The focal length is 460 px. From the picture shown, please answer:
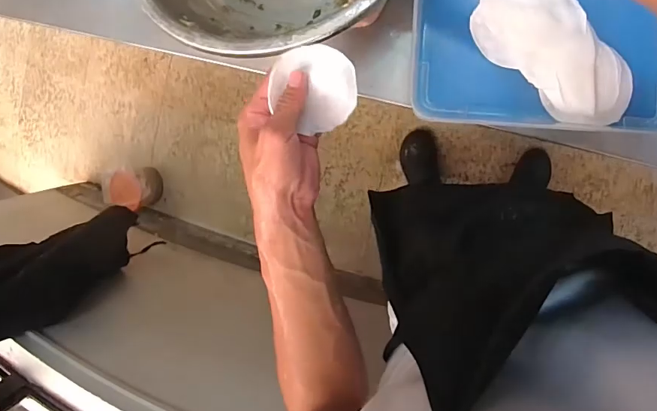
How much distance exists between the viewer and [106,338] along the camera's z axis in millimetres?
945

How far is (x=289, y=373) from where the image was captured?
0.425 meters

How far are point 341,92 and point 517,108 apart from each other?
19.4 centimetres

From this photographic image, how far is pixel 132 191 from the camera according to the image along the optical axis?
56.48 inches

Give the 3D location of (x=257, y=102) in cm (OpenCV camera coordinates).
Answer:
(-6.4, -8.9, 39.8)

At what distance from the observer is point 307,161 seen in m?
0.403

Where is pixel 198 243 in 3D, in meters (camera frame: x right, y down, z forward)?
(-0.404, 0.125, 1.389)

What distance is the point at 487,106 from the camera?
0.454 m

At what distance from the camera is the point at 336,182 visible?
1429 mm

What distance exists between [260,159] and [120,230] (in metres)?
0.832

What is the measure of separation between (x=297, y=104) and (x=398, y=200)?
41.3cm

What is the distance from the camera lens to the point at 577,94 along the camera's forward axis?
410mm

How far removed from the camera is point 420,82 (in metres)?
0.465

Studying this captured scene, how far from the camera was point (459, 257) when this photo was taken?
19.00 inches

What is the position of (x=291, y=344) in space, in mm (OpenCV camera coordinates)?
(-38, 131, 419)

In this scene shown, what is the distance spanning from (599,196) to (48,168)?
214.8 centimetres
